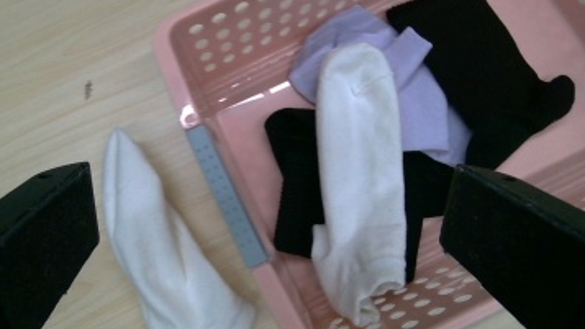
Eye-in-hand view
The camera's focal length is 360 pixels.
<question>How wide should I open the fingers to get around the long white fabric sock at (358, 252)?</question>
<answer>Looks like 4.7 cm.</answer>
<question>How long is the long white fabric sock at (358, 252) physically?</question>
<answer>close to 17.1 cm</answer>
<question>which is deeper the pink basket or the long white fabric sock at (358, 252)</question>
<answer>I think the pink basket.</answer>
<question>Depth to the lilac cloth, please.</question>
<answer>24.4 cm from the camera.</answer>
